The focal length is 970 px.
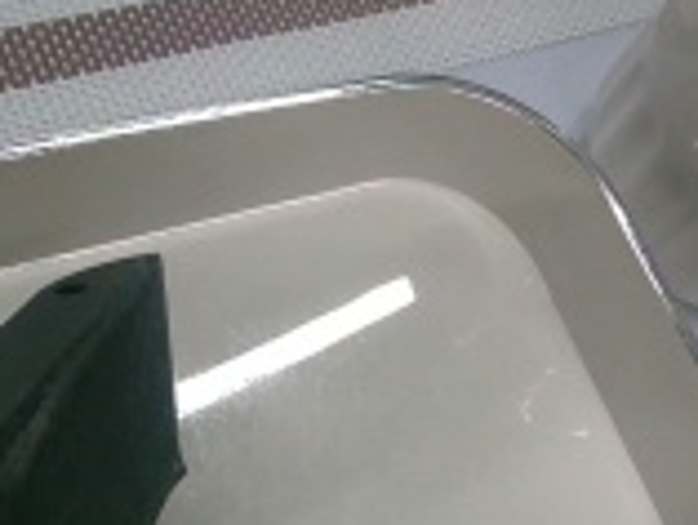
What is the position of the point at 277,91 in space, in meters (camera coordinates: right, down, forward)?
(-0.012, -0.029, 0.167)

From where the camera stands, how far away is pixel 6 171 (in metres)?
0.12

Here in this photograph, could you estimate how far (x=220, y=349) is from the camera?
14.3 cm

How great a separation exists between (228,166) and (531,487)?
2.61 inches

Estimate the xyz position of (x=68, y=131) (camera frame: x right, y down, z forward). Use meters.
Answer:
(-0.043, -0.020, 0.154)

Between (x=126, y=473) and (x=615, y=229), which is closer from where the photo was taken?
(x=126, y=473)

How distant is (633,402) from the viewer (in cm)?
14.8

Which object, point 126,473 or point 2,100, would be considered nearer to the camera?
point 126,473

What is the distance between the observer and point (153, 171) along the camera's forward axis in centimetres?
13.6

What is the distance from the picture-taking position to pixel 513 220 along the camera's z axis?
6.21 inches

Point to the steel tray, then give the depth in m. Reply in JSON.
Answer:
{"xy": [148, 175], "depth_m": 0.136}

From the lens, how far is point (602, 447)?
151mm

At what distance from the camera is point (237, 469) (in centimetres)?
13.7

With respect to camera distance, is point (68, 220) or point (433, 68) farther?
point (433, 68)

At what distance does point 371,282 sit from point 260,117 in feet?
0.11

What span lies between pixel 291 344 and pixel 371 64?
2.27 inches

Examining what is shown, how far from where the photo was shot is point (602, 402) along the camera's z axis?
153mm

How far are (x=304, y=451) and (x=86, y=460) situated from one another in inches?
2.49
